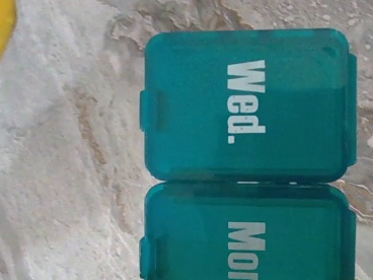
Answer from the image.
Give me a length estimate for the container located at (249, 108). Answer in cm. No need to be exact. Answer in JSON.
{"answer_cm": 4}
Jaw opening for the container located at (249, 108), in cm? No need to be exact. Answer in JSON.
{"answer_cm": 3}
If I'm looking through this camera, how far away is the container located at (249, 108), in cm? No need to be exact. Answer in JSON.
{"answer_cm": 7}
